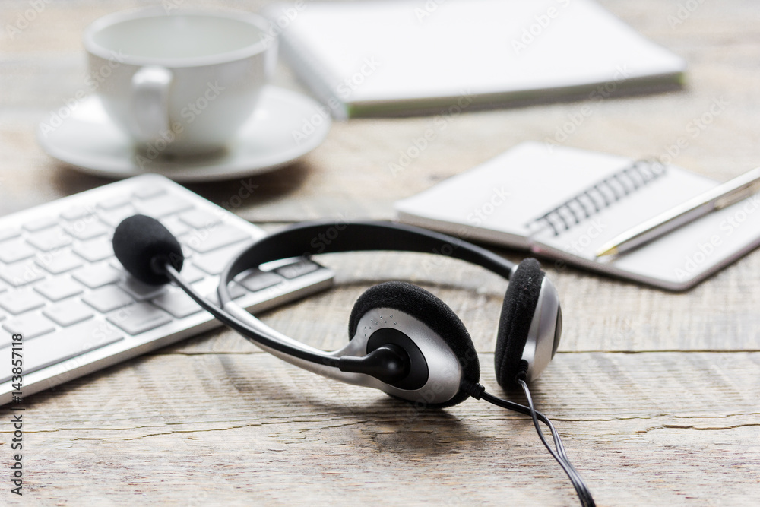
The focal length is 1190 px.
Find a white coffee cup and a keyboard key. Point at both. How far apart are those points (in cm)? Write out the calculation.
White coffee cup: at (179, 75), depth: about 63.2 cm
Keyboard key: at (139, 318), depth: about 50.9 cm
Gap across the image: about 12.3 cm
Depth gap = 63.2 - 50.9 = 12.3 cm
Distance = sqrt(gap across the image^2 + depth gap^2) = sqrt(12.3^2 + 12.3^2) = 17.4 cm
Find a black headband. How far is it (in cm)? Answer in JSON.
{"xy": [356, 242], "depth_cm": 57.0}
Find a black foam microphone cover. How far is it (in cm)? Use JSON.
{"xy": [147, 248], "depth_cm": 51.4}
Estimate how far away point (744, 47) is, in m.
0.899
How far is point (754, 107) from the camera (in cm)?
76.9
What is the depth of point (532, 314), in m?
0.461
